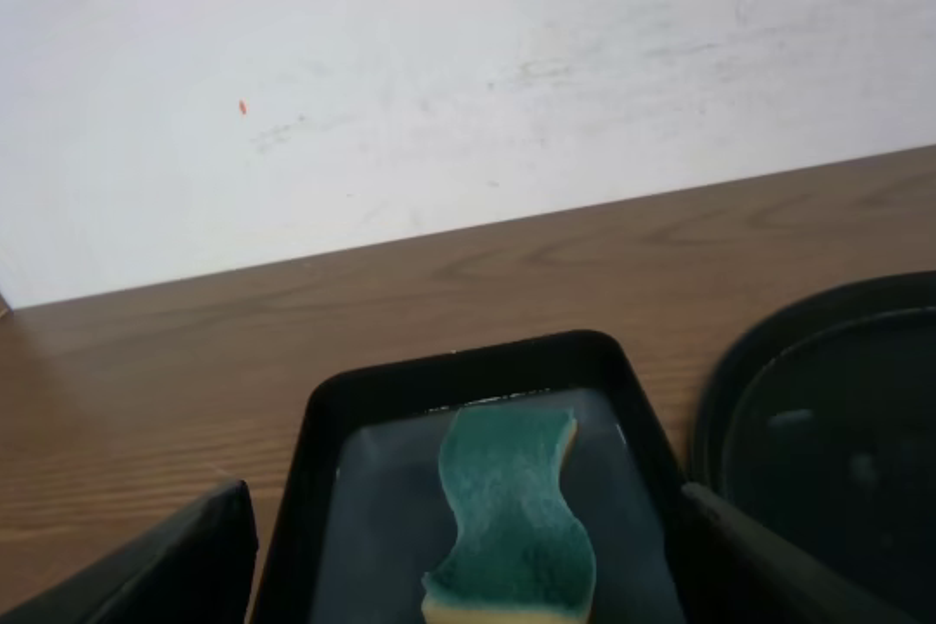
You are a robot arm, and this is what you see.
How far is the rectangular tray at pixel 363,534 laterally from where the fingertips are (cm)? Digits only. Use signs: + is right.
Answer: -5.1
